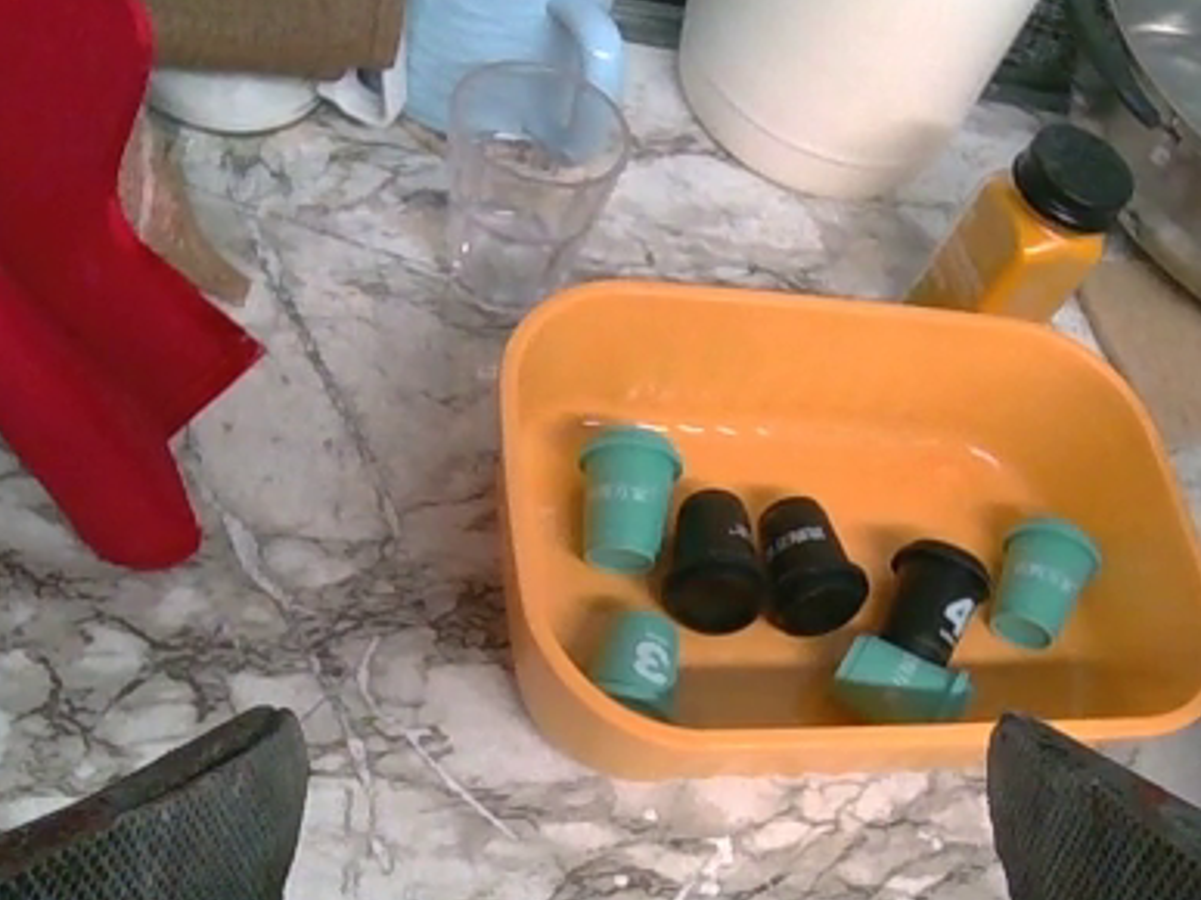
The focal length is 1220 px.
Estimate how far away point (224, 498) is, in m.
0.39
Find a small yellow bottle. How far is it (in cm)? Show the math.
Position in the image: (1022, 246)
Edges: (978, 200), (1082, 278)
Apparent size = sqrt((1082 - 978)**2 + (278 - 200)**2) = 130 px
Real size ~ 5.0 cm
Depth = focal length * real size / apparent size = 1220 * 5.0 / 130 = 46.9 cm
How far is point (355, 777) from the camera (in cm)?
36.4
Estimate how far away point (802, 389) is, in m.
0.46
